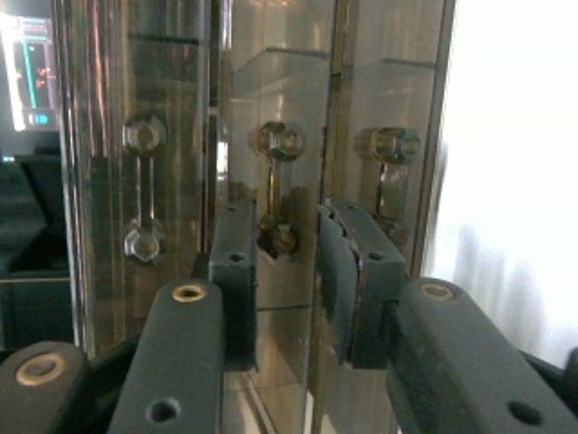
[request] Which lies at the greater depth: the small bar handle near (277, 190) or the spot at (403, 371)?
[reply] The small bar handle near (277, 190).
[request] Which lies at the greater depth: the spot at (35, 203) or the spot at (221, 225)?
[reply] The spot at (35, 203).
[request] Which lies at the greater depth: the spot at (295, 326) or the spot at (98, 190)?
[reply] The spot at (295, 326).
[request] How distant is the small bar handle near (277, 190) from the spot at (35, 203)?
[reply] 162.0 cm.
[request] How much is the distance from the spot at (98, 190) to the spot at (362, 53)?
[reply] 7.7 cm.
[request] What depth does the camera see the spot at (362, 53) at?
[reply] 10.9 cm.
